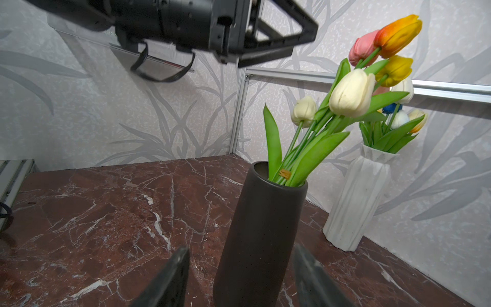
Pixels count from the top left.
To guard the flowers at column 350, row 92 against a sideways collision with the black vase at column 260, row 226, on which side of the flowers at column 350, row 92 should a bumper go, left or right?
Answer: left
Suppose this picture is shown in an ordinary, unmirrored preview. Does the black vase at column 260, row 226 appear on the left or right side of the white ribbed vase at column 356, row 202?
Answer: left
If the camera pans left, will the white ribbed vase at column 356, row 202 drift toward the middle of the frame?
Answer: no
Scanning upward from the bottom edge of the image, which of the white ribbed vase at column 356, row 202 or the flowers at column 350, row 92 do you hit last?
Answer: the flowers
